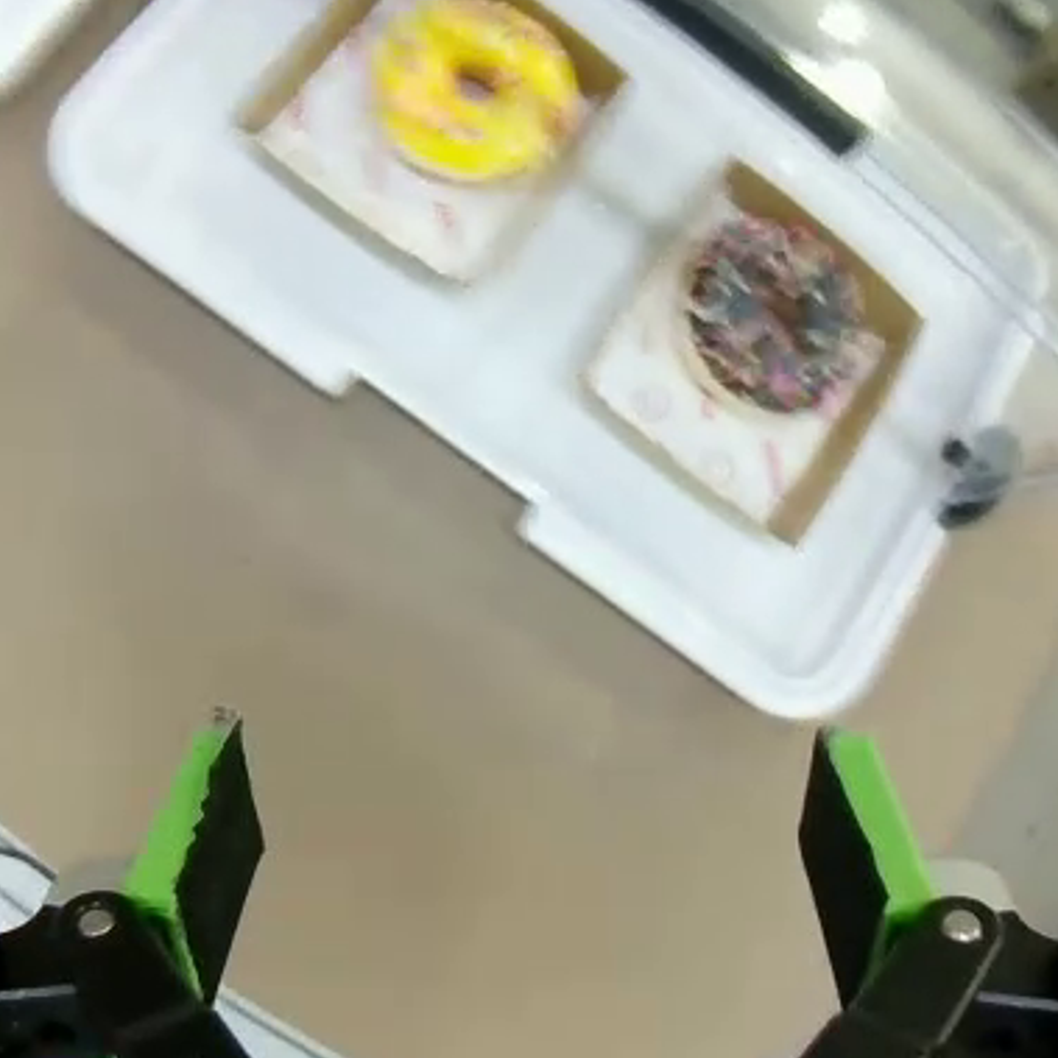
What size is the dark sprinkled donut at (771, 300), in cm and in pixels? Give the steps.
Physical size ≈ 9.0 cm
Opposite edges: (773, 221), (773, 411)
Apparent size = 411 − 221 = 190 px
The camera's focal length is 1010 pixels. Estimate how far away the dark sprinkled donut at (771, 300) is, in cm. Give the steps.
Depth = focal length × physical size / apparent size = 1010 × 9.0 / 190 = 47.8 cm
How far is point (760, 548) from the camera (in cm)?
48.2
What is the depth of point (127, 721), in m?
0.426
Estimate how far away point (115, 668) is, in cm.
42.7
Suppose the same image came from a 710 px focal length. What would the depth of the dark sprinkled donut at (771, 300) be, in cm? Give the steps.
Depth = focal length × physical size / apparent size = 710 × 9.0 / 190 = 33.6 cm
